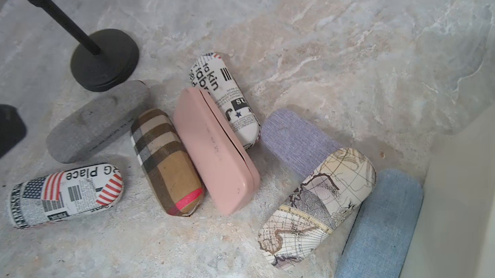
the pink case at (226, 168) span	170 mm
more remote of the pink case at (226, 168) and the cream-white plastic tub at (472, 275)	the pink case
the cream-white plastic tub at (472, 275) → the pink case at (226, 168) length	239 mm
